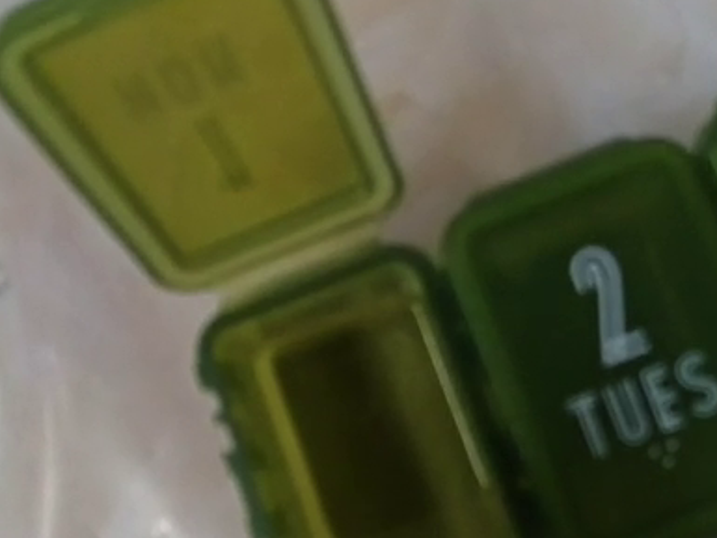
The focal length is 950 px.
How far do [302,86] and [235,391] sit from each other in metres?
0.036

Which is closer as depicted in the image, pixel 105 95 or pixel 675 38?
pixel 105 95

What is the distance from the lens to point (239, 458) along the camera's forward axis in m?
0.101

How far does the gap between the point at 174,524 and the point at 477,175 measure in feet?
0.200

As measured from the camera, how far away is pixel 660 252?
0.094 metres

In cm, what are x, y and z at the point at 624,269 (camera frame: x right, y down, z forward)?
(2.7, 0.0, 9.4)

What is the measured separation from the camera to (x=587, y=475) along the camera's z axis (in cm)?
9.2

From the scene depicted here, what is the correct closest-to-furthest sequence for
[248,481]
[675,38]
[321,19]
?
[321,19] < [248,481] < [675,38]

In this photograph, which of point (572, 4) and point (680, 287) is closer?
point (680, 287)

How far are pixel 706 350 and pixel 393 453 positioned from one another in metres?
0.042

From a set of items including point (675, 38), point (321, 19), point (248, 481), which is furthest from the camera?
point (675, 38)

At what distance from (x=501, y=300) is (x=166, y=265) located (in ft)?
0.115

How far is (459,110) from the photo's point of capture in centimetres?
12.6

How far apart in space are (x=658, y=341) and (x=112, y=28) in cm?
5.9

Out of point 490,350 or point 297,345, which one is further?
point 297,345

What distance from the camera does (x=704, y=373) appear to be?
0.091 metres

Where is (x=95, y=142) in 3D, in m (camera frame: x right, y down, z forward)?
(-0.024, -0.012, 0.084)

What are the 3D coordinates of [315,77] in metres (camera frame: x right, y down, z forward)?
(-0.004, -0.017, 0.086)

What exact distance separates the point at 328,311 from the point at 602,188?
0.110 ft

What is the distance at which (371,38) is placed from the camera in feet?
0.424

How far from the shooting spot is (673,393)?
91 mm

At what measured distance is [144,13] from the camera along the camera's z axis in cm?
7.4

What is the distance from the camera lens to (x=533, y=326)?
0.311 feet
